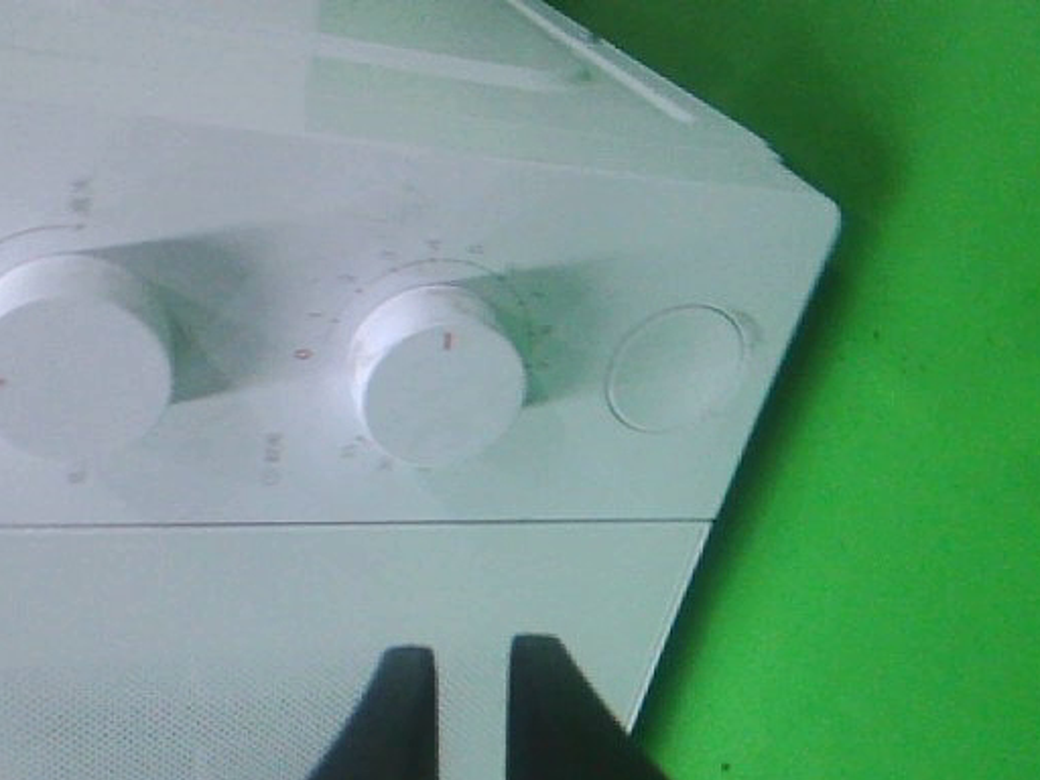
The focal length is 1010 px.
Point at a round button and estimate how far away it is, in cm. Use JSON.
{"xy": [70, 354], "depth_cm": 18.9}
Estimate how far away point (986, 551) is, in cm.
20.7
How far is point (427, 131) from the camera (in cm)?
20.5
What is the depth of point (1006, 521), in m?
0.20
